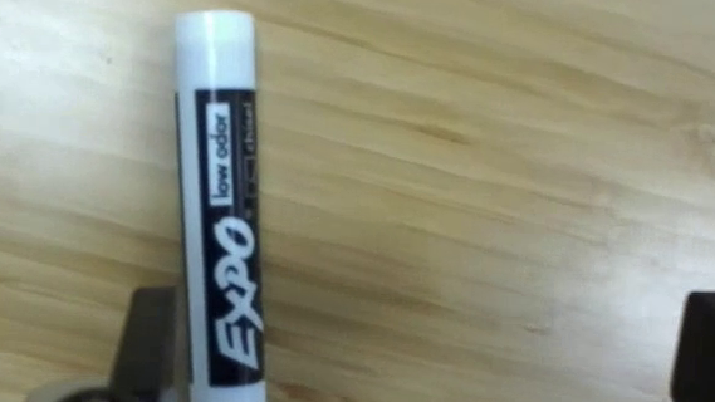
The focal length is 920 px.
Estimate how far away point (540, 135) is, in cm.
21.0
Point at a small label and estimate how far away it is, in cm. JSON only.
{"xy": [229, 151], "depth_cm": 18.3}
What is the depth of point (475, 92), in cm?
20.8
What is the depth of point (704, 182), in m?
0.213
